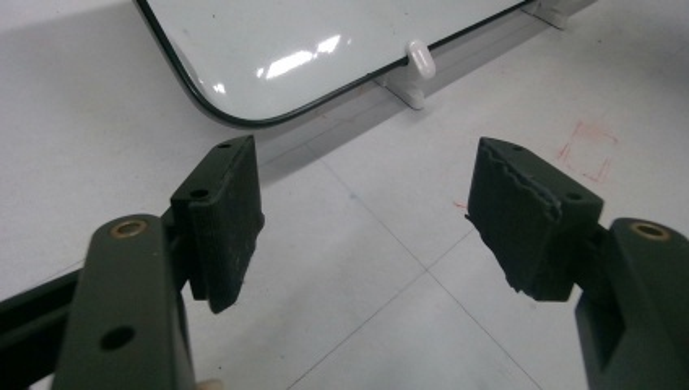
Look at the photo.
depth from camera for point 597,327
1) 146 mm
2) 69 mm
2) 69 mm
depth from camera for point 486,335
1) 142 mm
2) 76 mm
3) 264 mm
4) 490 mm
1) 142 mm
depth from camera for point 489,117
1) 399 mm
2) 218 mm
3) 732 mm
2) 218 mm
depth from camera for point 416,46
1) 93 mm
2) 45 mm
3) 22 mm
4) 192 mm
4) 192 mm
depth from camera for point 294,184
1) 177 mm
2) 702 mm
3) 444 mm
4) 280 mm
1) 177 mm
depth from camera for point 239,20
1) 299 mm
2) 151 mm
2) 151 mm
